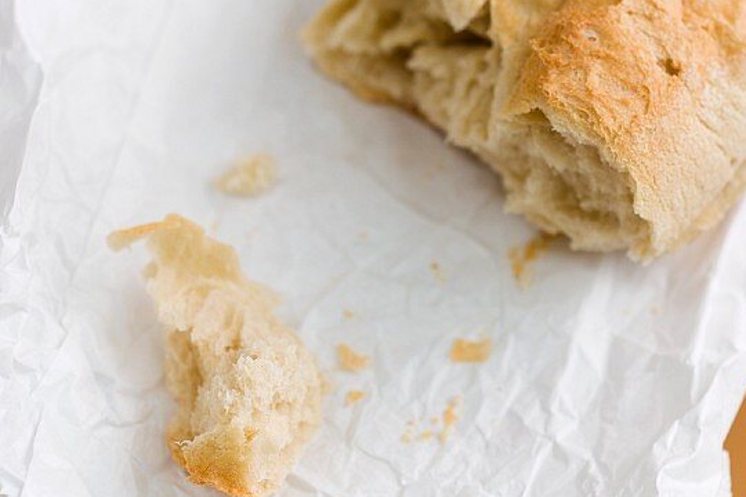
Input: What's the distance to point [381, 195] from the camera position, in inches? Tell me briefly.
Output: I'd say 17.2 in.
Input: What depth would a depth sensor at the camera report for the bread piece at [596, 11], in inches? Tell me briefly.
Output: 16.0 in or so.
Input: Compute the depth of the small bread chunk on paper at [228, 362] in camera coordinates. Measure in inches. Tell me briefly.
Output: I'd estimate 15.7 in.
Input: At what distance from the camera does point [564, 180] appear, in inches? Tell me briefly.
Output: 16.6 in from the camera.
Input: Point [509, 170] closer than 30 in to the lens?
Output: Yes.
